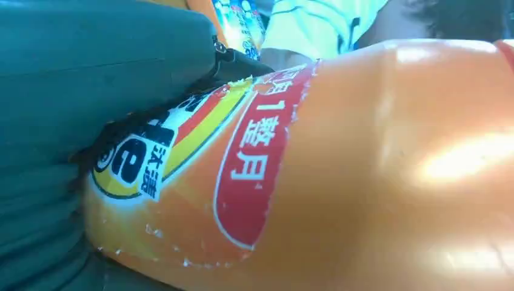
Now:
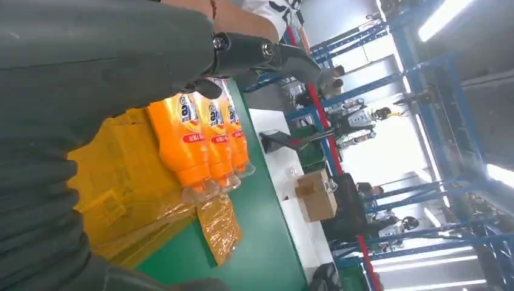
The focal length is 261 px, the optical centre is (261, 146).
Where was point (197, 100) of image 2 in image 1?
[226, 38]
